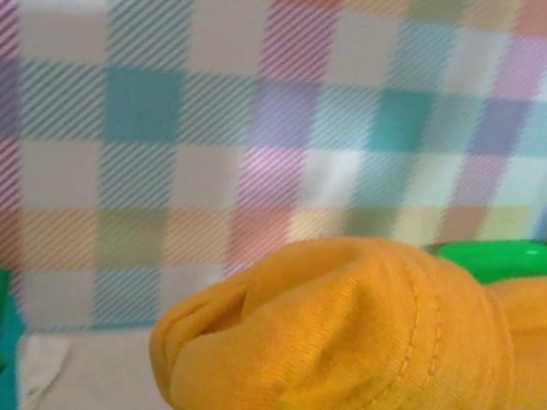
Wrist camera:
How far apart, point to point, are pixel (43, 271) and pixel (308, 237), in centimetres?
36.1 centimetres

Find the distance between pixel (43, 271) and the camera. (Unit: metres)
0.675 metres

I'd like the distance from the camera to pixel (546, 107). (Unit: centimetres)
86.3 centimetres

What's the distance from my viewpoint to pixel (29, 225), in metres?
0.641 metres

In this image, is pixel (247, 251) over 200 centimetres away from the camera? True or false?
false

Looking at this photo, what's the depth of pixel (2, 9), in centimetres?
52.8 centimetres

